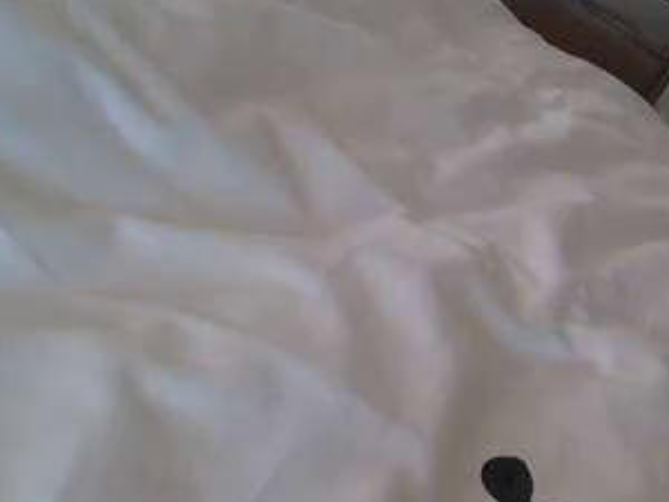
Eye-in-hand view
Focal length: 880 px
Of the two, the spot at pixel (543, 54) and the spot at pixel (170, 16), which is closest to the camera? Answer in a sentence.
Comparing the spot at pixel (543, 54) with the spot at pixel (170, 16), the nearer to the camera is the spot at pixel (170, 16).
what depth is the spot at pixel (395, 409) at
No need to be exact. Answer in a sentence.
The distance between the lens and the spot at pixel (395, 409) is 27 centimetres.
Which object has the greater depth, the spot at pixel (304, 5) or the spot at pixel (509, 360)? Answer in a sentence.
Of the pair the spot at pixel (304, 5) and the spot at pixel (509, 360), the one farther out is the spot at pixel (304, 5).
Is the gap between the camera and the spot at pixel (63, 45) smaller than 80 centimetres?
Yep.
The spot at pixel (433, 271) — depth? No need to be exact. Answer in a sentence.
The camera sees the spot at pixel (433, 271) at a depth of 36 centimetres.
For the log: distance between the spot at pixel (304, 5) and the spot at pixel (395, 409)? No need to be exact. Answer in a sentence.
Measured point to point, the spot at pixel (304, 5) and the spot at pixel (395, 409) are 43 centimetres apart.
